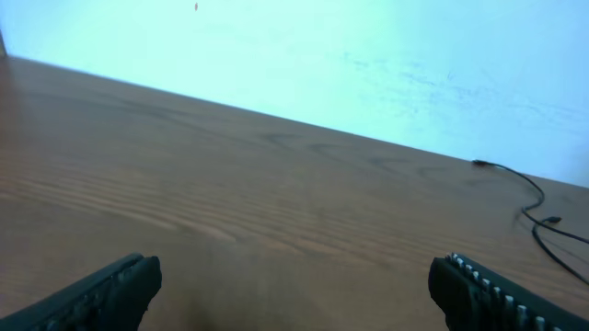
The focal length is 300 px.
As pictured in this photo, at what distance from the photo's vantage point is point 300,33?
53.9 centimetres

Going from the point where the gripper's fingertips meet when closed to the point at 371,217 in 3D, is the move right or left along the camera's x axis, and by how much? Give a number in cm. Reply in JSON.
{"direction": "right", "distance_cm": 10.2}

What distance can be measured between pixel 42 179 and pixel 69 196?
42mm

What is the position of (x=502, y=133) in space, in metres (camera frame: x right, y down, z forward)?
(0.434, -0.068, 0.627)

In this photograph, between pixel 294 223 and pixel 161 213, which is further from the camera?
pixel 294 223

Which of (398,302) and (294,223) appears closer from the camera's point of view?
(398,302)

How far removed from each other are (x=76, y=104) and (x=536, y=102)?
84.2 cm

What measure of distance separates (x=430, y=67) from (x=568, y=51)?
0.814ft

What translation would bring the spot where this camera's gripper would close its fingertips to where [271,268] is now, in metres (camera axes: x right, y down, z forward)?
(-0.025, 0.068, 0.203)

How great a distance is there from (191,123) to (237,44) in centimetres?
17.2

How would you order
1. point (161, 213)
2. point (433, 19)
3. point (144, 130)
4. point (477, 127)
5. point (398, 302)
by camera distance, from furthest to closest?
point (477, 127) > point (433, 19) > point (144, 130) > point (161, 213) > point (398, 302)

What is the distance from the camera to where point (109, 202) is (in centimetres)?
32.0

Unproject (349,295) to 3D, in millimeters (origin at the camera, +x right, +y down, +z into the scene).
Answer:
(51, 127, 291)

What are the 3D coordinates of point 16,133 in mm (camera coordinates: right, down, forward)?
(-362, -42, 381)

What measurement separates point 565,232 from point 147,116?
0.723 metres

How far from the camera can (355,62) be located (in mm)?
561

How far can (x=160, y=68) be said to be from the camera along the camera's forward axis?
0.577 meters

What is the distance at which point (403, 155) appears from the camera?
60.1 cm

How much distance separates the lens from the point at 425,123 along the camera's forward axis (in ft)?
2.034

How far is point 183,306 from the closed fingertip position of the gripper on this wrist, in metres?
0.195

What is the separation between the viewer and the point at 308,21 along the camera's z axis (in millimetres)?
528

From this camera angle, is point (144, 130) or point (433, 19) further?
point (433, 19)

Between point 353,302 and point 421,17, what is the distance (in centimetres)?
48.5

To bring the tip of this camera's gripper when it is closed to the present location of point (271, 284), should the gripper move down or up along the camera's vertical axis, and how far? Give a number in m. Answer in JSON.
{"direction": "down", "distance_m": 0.079}

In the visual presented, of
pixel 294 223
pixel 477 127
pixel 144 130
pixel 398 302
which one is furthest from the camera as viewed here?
pixel 477 127

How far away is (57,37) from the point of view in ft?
1.815

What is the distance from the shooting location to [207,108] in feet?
1.886
